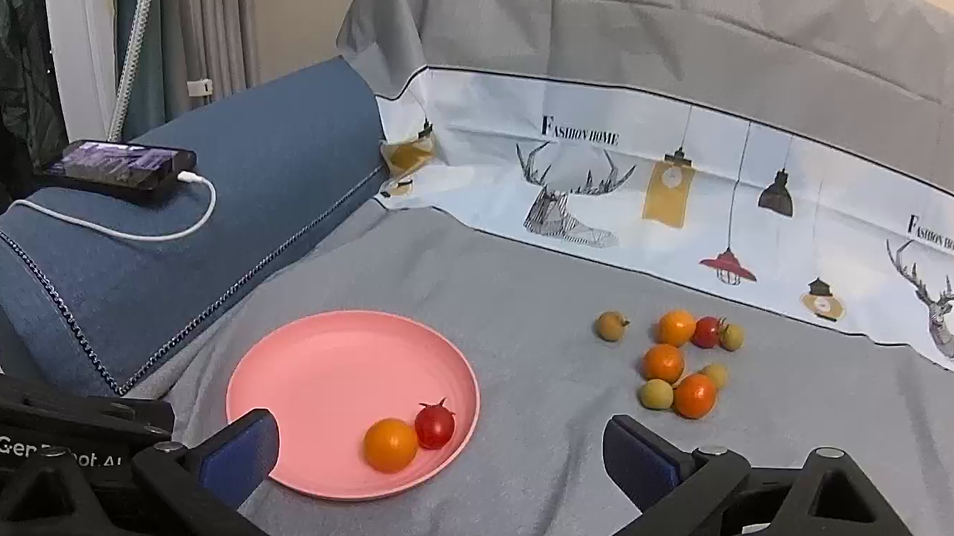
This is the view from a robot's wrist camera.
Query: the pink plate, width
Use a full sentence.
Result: The span of the pink plate from edge to edge is 0.196 meters.
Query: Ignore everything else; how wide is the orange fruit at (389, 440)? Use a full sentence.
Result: A grasp on the orange fruit at (389, 440) requires a jaw opening of about 0.038 meters.
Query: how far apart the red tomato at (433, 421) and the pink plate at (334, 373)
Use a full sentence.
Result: In the real scene, the red tomato at (433, 421) and the pink plate at (334, 373) are separated by 0.106 meters, point to point.
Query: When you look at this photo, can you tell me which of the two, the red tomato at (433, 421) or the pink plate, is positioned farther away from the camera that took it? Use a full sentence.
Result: Ranking the red tomato at (433, 421) and the pink plate by depth, the farther comes out as the pink plate.
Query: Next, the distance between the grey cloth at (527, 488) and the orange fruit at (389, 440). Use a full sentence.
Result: As the crow flies, the grey cloth at (527, 488) to the orange fruit at (389, 440) is 0.106 meters.
